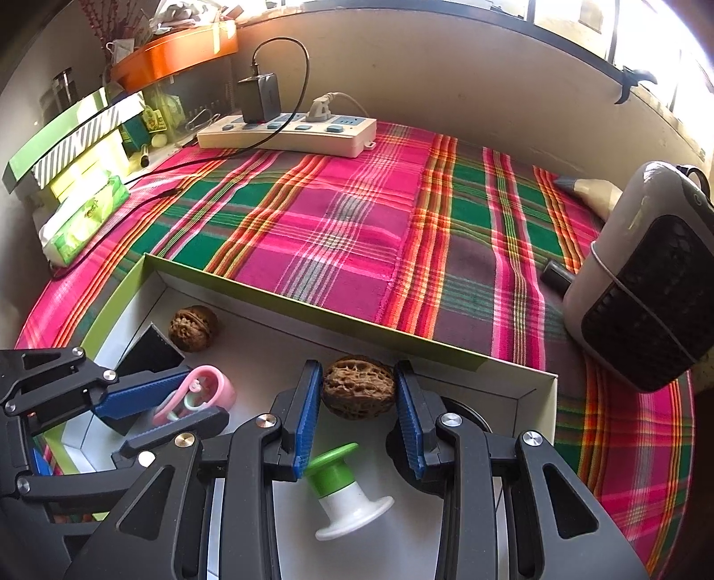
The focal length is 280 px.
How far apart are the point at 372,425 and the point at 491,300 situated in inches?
4.19

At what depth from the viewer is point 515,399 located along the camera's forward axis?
0.383 ft

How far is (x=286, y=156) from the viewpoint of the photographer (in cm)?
27.0

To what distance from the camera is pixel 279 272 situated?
0.558 feet

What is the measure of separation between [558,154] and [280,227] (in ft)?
1.414

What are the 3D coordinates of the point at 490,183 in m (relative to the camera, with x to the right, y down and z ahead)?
(0.143, -0.123, 0.248)

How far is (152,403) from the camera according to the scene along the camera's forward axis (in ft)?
0.327

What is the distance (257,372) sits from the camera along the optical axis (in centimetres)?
13.3

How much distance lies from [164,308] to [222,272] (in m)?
0.049

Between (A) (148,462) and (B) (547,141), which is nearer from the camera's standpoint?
(A) (148,462)

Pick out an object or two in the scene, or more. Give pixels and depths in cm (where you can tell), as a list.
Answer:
- brown walnut (359, 387): 10.2 cm
- green tissue pack (85, 219)
- clip (210, 388): 11.4 cm

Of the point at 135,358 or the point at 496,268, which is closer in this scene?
the point at 135,358

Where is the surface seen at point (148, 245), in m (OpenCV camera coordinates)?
(-0.188, -0.049, 0.195)

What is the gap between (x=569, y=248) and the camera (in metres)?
0.196

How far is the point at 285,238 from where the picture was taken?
0.189 meters

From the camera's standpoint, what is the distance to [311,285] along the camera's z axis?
0.541 ft

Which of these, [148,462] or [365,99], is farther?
[365,99]

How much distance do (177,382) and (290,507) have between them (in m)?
0.080
